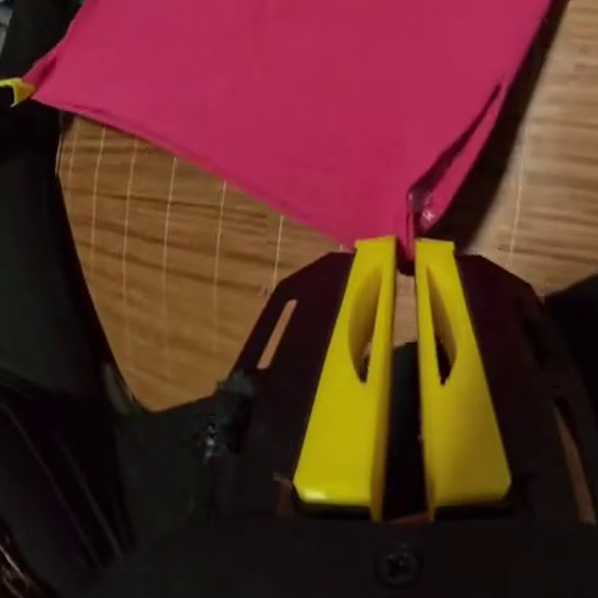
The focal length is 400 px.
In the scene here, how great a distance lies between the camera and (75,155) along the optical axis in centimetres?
56.7

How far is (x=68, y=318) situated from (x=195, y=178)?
1.032ft

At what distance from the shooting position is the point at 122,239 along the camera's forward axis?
51.8 centimetres

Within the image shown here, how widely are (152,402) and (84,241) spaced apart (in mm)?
252

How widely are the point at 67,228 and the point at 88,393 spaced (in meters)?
0.252

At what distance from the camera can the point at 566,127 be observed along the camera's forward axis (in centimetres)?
23.9

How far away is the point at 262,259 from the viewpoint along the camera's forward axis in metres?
0.399

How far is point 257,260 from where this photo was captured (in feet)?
1.320

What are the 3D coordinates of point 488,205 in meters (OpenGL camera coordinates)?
(0.147, 0.073, -0.283)

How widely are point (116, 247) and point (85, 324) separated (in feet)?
0.466

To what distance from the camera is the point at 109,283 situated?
1.811ft

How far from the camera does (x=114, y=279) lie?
1.776ft

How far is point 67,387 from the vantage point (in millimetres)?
534

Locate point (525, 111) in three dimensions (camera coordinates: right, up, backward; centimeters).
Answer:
(17.0, 14.5, -25.4)

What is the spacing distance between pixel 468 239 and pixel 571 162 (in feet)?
0.335

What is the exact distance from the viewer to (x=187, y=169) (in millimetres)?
434

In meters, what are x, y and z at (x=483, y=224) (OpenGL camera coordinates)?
(0.143, 0.058, -0.287)

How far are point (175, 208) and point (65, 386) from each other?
30.8 cm

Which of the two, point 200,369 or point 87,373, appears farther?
point 87,373
